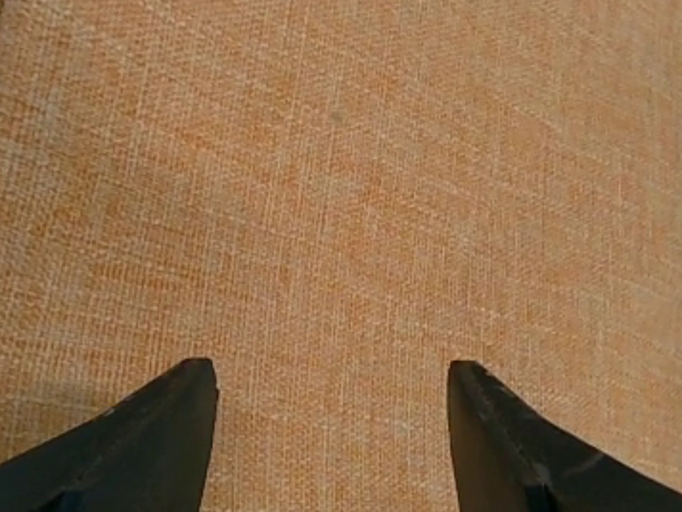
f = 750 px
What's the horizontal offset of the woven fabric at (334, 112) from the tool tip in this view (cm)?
0.5 cm to the left
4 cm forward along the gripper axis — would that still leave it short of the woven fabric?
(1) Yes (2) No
(1) Yes
